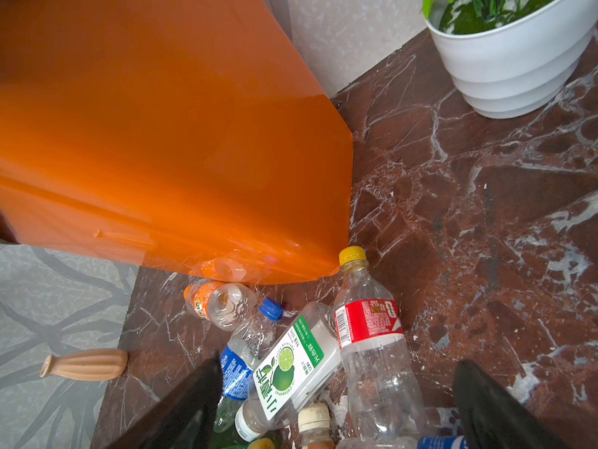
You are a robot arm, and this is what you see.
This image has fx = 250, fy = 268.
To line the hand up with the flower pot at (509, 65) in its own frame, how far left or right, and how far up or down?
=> Go 14.3 cm to the right and 10.4 cm up.
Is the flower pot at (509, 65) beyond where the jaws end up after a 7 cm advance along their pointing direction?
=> Yes
